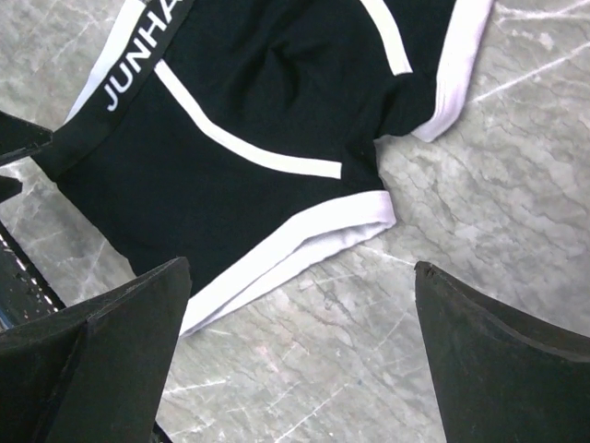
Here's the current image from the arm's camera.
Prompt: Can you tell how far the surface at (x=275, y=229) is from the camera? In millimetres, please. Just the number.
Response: 262

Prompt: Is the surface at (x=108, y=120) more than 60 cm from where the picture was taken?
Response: No.

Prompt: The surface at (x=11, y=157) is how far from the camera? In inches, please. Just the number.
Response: 9.9

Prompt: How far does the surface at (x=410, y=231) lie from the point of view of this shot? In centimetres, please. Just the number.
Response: 23.7

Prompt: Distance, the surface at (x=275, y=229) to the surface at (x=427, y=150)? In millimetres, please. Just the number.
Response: 106

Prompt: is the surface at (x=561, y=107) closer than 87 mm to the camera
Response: No.

